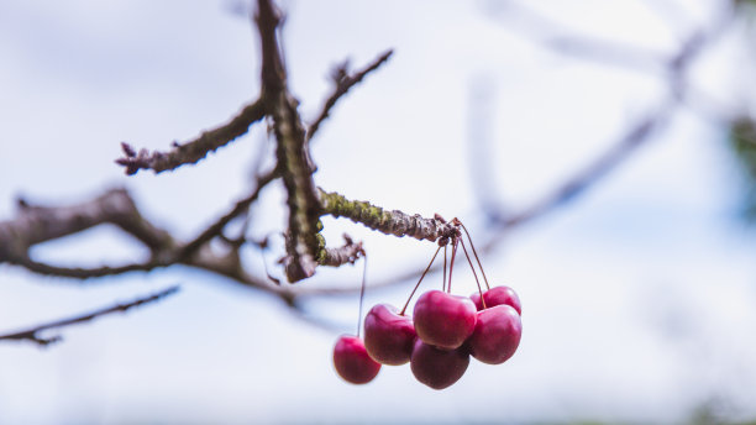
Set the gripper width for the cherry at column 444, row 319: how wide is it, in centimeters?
2.2cm.
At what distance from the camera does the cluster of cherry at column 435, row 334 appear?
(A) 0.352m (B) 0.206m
A
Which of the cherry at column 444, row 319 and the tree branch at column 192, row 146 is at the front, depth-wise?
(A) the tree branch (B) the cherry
A
